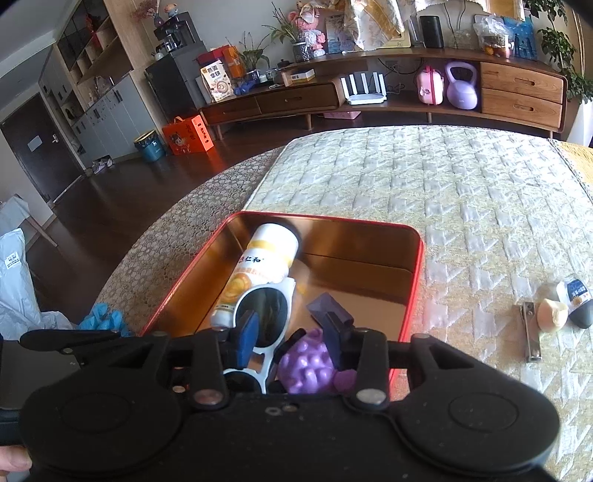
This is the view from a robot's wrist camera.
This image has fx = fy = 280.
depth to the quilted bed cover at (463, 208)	26.5 centimeters.
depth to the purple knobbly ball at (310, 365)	15.1 centimeters.
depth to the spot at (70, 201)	304.6 centimeters.
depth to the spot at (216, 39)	169.9 centimeters.
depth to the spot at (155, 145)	236.9 centimeters.
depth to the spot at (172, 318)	22.0 centimeters.
